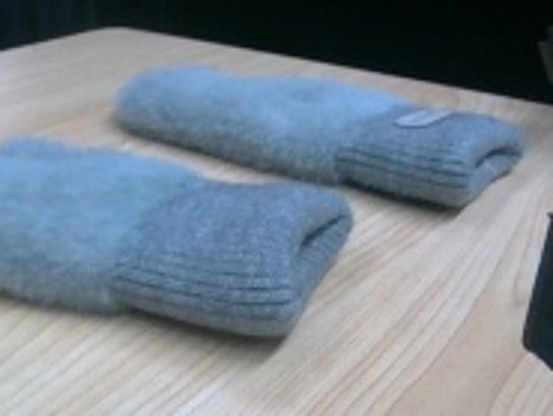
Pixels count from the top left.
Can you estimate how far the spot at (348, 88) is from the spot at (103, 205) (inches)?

7.6

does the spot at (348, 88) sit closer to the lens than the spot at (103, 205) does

No

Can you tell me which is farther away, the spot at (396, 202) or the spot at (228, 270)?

spot at (396, 202)

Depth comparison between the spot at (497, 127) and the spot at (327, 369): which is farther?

spot at (497, 127)

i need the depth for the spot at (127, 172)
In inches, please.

10.3

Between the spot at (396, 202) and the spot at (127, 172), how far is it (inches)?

5.1

